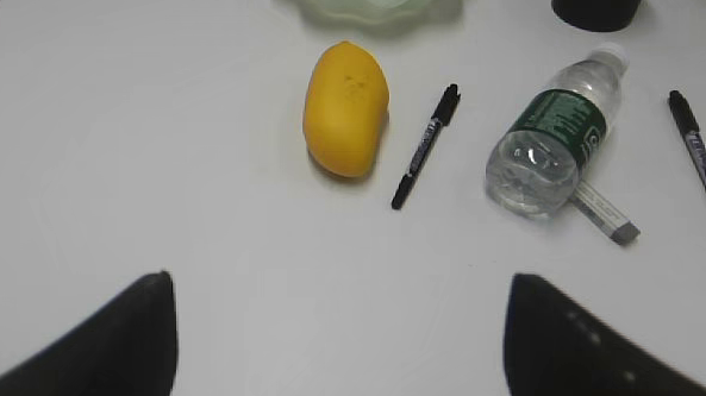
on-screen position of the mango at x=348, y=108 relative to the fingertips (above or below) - above
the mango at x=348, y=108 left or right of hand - right
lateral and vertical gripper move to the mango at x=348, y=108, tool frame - 0.01 m right; 0.05 m down
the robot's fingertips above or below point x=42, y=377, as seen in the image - above
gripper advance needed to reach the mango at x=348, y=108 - 0.31 m
